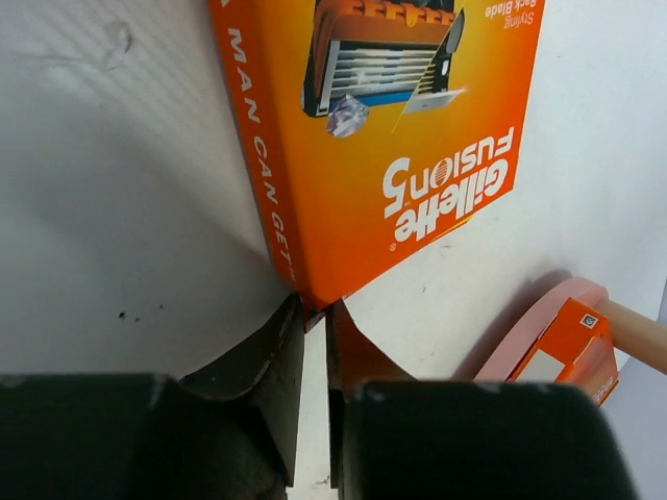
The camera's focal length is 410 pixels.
please estimate depth for the point at (616, 188)
Give it in centimeters. Tell me briefly. -> 30.8 centimetres.
Distance from camera: which is greater, the point at (19, 185) or the point at (320, 230)? Answer in a sentence. -> The point at (320, 230), it's more distant.
Depth reading at the point at (257, 158), in centimeters? Answer in a sentence. -> It's about 10.7 centimetres away.
The point at (522, 293) is less than 52 centimetres from camera, true? Answer yes or no. -> yes
From the point at (320, 230), how far is the point at (257, 158), in centimeters? Tell me briefly. -> Roughly 2.5 centimetres in a straight line.
The point at (154, 53) is how far from the camera, in centimeters? Tell me briefly. -> About 9.2 centimetres.
Determine the distance from the point at (154, 53) to the point at (19, 185). Give it in centimeters. Answer in a sentence. -> It's about 4.2 centimetres.
